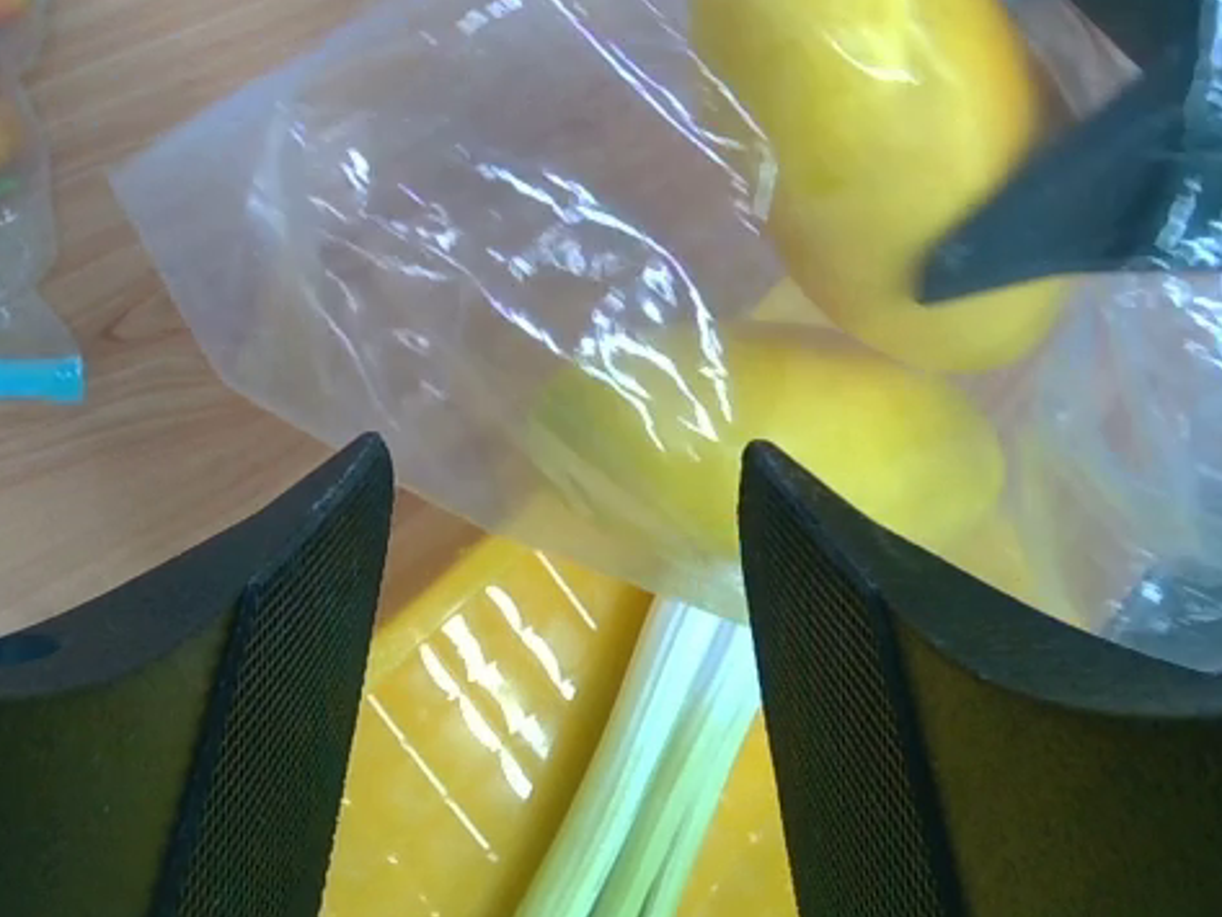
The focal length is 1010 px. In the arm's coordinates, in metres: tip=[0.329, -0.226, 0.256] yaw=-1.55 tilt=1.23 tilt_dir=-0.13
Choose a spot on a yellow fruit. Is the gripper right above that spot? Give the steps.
Yellow fruit: pixel (859, 42)
Going straight down, the gripper lands at: (295, 595)
Gap right in the picture ~ 0.025 m
Gap up in the picture ~ 0.055 m
Picture right, in the arm's axes = (cos(yaw), sin(yaw)) = (cos(-1.55), sin(-1.55)) = (0.021, -1.000)
Picture up, in the arm's axes = (-sin(yaw), cos(yaw)) = (1.000, 0.021)
Move = gap right * picture right + gap up * picture up = 0.025 * (0.021, -1.000) + 0.055 * (1.000, 0.021) = (0.056, -0.024) m
New position = tip + move = (0.329, -0.226) + (0.056, -0.024) = (0.385, -0.250) m
Length of the move = sqrt(0.056**2 + (-0.024)**2) = 0.061 m
Lined up (within 0.02 m)? 0.061 >= 0.02, so no
